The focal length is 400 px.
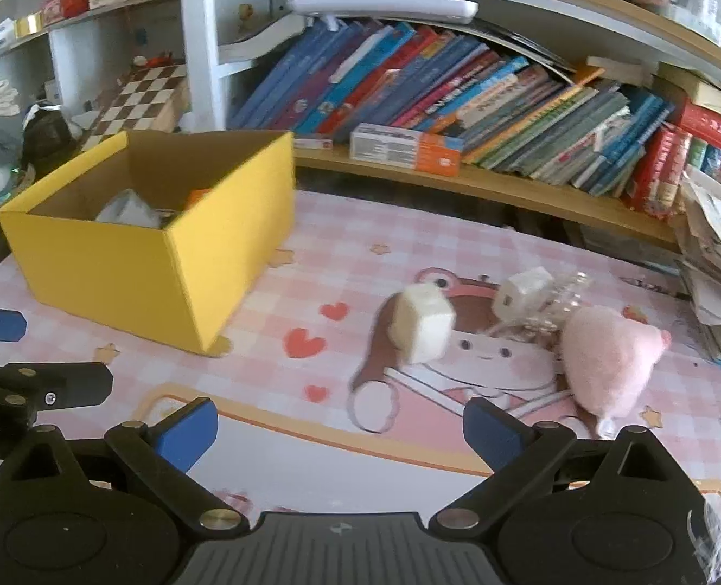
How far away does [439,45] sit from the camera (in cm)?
45.9

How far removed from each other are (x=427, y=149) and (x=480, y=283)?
20.1 centimetres

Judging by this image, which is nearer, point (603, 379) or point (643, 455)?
point (643, 455)

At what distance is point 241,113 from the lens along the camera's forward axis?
581mm

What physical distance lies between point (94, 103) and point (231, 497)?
84.7 cm

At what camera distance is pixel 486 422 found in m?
0.111

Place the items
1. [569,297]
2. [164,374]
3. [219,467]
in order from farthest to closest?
[569,297]
[164,374]
[219,467]

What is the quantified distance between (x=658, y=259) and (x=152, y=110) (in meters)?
0.908

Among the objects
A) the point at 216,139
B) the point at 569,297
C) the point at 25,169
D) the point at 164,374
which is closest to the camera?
the point at 164,374

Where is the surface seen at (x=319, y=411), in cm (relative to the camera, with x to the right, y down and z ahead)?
(-2.9, 8.5, 28.2)

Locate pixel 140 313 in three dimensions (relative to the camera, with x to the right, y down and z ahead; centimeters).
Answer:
(-17.8, 1.6, 29.4)

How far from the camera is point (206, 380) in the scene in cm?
29.4

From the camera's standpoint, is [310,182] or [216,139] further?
[310,182]

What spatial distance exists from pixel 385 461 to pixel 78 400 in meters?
0.195

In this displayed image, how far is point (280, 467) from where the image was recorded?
0.806 feet

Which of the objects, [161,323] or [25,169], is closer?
[161,323]

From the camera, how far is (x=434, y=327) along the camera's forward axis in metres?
0.296

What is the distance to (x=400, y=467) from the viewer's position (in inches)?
9.90

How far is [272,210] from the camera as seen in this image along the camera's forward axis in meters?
0.393

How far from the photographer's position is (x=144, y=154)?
440mm

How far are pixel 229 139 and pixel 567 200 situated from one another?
0.443m

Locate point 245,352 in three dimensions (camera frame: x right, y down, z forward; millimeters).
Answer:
(-94, 49, 320)

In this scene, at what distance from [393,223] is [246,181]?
210mm
